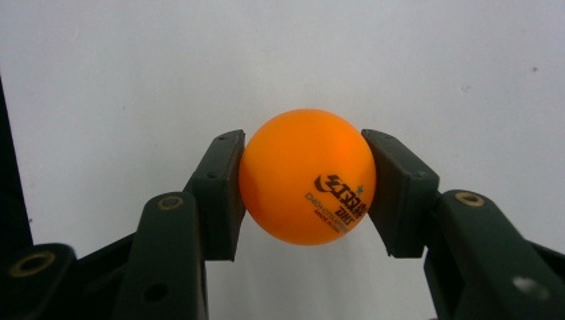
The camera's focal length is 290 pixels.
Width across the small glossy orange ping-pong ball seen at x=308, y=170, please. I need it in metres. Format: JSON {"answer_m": 0.042}
